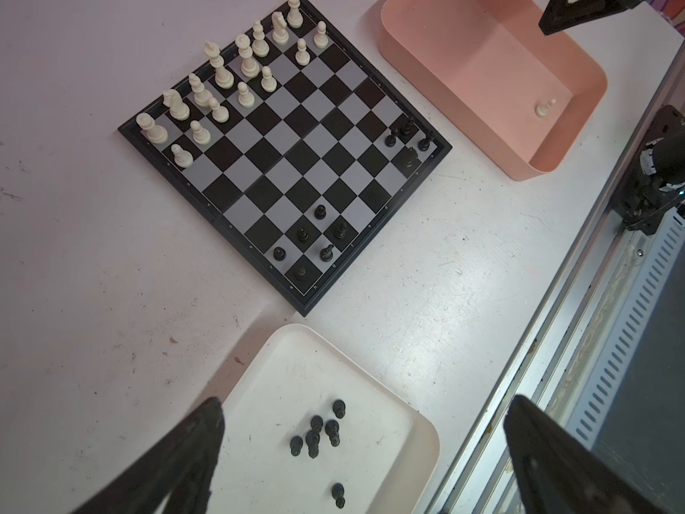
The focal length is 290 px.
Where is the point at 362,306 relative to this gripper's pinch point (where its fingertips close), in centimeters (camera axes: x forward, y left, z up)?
(21.9, -1.7, -0.1)

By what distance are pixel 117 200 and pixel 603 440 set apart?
58.6cm

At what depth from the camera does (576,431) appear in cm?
31.4

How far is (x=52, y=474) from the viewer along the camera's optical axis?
266mm

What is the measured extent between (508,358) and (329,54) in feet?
1.280

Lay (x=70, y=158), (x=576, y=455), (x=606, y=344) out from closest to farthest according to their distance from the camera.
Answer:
(x=576, y=455) < (x=70, y=158) < (x=606, y=344)

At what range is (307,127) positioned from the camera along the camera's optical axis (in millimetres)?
315

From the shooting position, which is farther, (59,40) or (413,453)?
(59,40)

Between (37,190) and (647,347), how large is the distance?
703mm

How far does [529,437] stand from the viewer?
2.99 inches

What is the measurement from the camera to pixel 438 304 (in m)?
0.323

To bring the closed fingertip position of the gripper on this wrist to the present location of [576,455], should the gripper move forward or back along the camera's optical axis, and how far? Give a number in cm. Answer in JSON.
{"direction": "back", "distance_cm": 3.0}

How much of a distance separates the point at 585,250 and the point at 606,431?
20.3cm

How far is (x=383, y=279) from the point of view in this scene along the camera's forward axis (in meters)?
0.320

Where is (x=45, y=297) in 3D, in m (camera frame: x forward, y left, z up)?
(0.286, 0.273, -0.035)

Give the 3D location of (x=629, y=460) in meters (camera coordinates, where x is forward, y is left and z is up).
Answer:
(0.314, -0.335, -0.221)

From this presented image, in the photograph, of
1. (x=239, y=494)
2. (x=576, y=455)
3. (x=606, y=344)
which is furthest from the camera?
(x=606, y=344)

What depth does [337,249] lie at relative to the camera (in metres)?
0.299

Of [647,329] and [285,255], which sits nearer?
[285,255]

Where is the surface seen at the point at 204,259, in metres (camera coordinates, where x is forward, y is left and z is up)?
(0.304, 0.140, -0.002)

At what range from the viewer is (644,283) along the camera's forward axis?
1.154ft

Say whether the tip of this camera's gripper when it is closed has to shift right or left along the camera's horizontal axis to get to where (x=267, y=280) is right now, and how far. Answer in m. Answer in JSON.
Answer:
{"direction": "left", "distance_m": 0.078}

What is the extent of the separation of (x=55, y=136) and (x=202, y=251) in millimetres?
180

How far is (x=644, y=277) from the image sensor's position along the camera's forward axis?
353mm

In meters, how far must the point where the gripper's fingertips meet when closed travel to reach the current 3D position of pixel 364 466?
0.241

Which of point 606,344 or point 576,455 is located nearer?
point 576,455

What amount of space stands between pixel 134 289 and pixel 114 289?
0.67 inches
